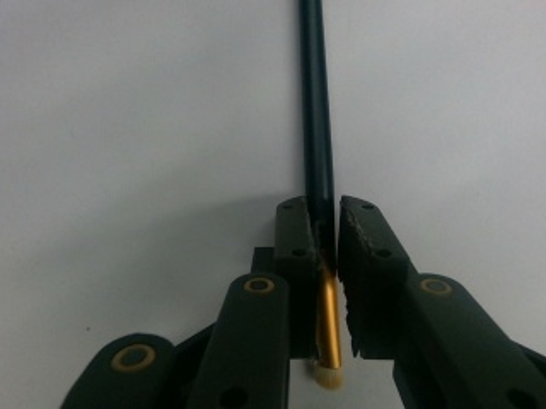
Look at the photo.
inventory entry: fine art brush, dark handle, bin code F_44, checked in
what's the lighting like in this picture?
dim, with soft shadows

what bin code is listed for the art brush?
F_44

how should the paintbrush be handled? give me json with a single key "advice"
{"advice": "hold it by the handle or metal collar and avoid crushing the bristles"}

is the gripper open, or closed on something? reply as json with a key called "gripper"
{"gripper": "closed on something"}

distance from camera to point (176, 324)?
11 centimeters.

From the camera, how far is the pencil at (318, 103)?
11 centimeters.

